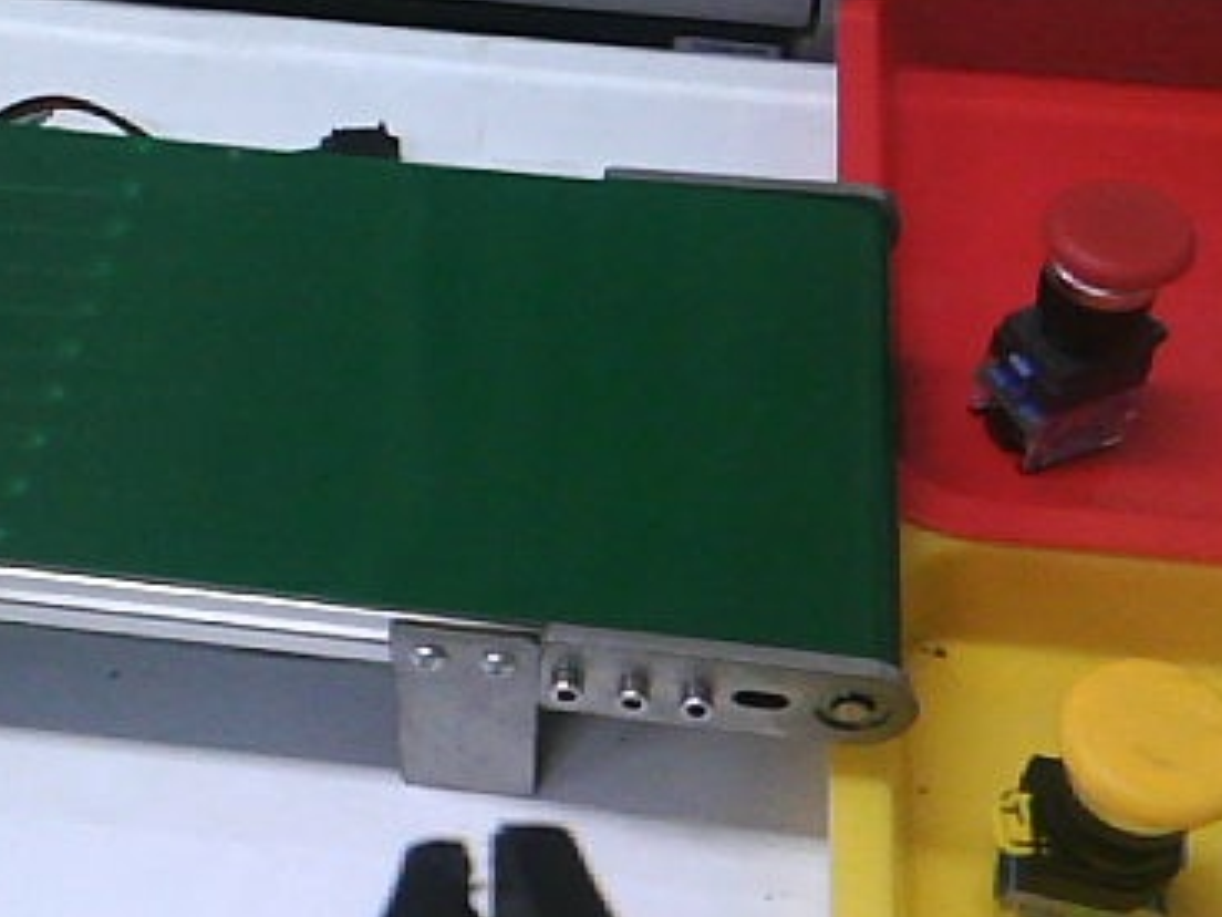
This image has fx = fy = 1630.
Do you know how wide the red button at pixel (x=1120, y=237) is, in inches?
1.4 in

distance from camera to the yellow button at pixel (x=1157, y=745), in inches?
12.8 in

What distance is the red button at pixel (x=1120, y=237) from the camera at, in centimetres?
41.4 cm

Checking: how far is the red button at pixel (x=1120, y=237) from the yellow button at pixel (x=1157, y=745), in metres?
0.148 m

